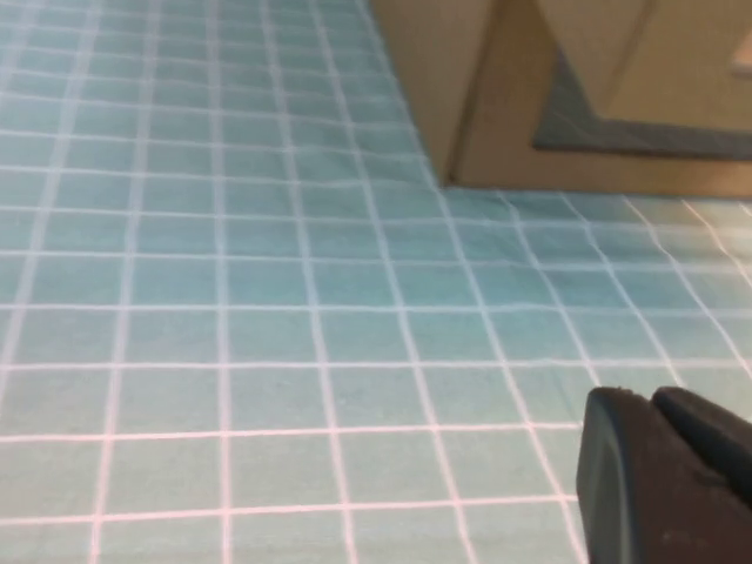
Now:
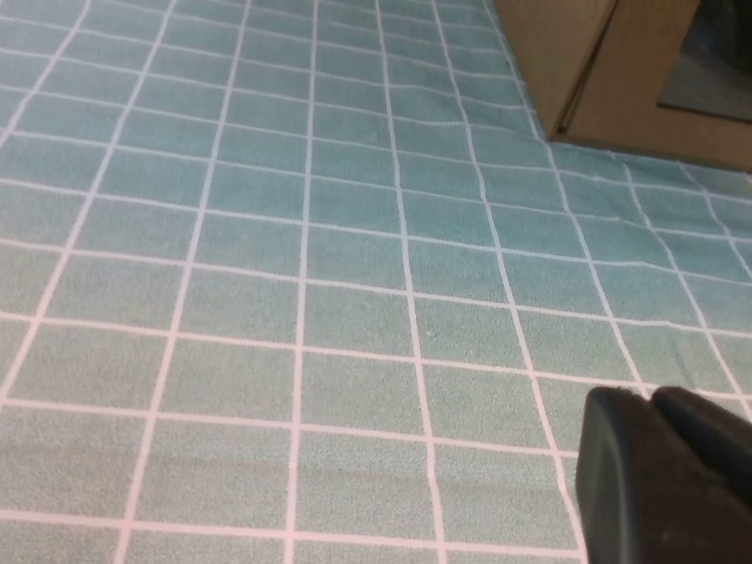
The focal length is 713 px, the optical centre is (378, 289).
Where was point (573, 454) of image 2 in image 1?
[473, 501]
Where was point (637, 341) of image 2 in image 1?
[526, 382]
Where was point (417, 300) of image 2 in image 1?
[330, 370]
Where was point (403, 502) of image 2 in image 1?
out of view
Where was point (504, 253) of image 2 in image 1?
[407, 311]
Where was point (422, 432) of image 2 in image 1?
[340, 501]
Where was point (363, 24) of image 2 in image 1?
[261, 84]
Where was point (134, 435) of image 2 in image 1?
[83, 540]
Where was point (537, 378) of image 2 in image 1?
[440, 432]
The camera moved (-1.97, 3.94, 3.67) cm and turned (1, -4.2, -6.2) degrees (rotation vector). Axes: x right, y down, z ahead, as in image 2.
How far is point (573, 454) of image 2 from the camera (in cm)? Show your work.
Same point in image 1: (473, 501)
Lens distortion: small
Corrected for the turn = (473, 501) rotated by (-1, 4.2, 6.2) degrees = (503, 529)
Shift in y = 529 - 454 = 75 px
Pixels from centre = 529 - 289 = 240 px
Depth = (focal length * move down - pixels from centre * move ahead) / shift = (713 * 3.94 - 240 * 3.67) / 75 = (2809.22 - 880.8) / 75 = 1928.42 / 75 = 25.7 cm
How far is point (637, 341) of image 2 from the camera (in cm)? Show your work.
Same point in image 1: (526, 382)
Lens distortion: small
Corrected for the turn = (526, 382) rotated by (-1, 4.2, 6.2) degrees = (570, 415)
Shift in y = 415 - 341 = 74 px
Pixels from centre = 415 - 289 = 126 px
Depth = (focal length * move down - pixels from centre * move ahead) / shift = (713 * 3.94 - 126 * 3.67) / 74 = (2809.22 - 462.42) / 74 = 2346.8 / 74 = 31.7 cm
